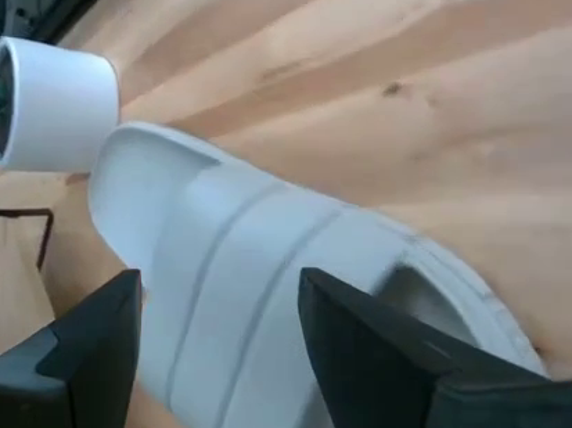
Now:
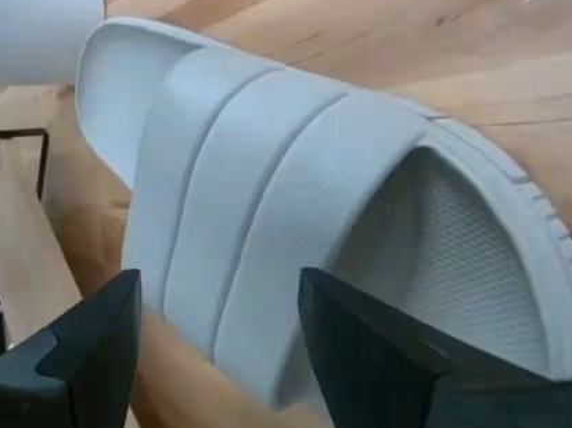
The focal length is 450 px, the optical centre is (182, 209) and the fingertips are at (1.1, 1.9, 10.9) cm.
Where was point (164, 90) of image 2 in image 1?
[182, 198]
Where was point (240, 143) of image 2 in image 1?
[248, 254]
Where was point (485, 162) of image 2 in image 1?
[457, 280]
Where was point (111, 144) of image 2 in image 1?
[124, 238]
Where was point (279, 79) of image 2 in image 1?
[282, 197]
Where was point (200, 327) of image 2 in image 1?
[205, 416]
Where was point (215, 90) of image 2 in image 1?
[228, 205]
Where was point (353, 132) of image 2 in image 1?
[347, 249]
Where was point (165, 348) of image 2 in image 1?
out of view
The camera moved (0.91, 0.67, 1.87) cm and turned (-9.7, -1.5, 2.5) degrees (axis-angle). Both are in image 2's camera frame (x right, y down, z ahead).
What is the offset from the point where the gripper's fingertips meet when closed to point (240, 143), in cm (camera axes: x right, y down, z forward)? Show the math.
Same point in image 1: (248, 254)
Lens distortion: small
Corrected for the turn = (248, 254) rotated by (9.7, 1.5, -2.5) degrees = (260, 174)
Disparity in y = 174 - 143 = 31 px
Pixels from centre = 174 - 209 = -35 px
Depth = (focal length * move down - pixels from centre * move ahead) / disparity = (450 * 0.67 - (-35) * 1.87) / 31 = (301.5 - (-65.45)) / 31 = 366.95 / 31 = 11.8 cm
Right of the camera = (x - centre x) * depth / focal length = (240 - 182) * 11.8 / 450 = 1.5 cm
Down from the camera = (y - centre y) * depth / focal length = (143 - 209) * 11.8 / 450 = -1.7 cm
Offset = (right, down, depth) - fingertips = (1.5, -1.7, 11.8) - (1.1, 1.9, 10.9) = (0.4, -3.6, 0.9) cm
Would closing now pinch that exact spot? no
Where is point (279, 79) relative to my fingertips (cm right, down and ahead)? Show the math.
Same point in image 1: (282, 197)
Lens distortion: small
Corrected for the turn = (282, 197) rotated by (9.7, 1.5, -2.5) degrees = (294, 115)
Disparity in y = 115 - 79 = 36 px
Pixels from centre = 115 - 209 = -94 px
Depth = (focal length * move down - pixels from centre * move ahead) / disparity = (450 * 0.67 - (-94) * 1.87) / 36 = (301.5 - (-175.78)) / 36 = 477.28 / 36 = 13.3 cm
Right of the camera = (x - centre x) * depth / focal length = (279 - 182) * 13.3 / 450 = 2.9 cm
Down from the camera = (y - centre y) * depth / focal length = (79 - 209) * 13.3 / 450 = -3.8 cm
Offset = (right, down, depth) - fingertips = (2.9, -3.8, 13.3) - (1.1, 1.9, 10.9) = (1.8, -5.7, 2.4) cm
Would closing now pinch that exact spot? no
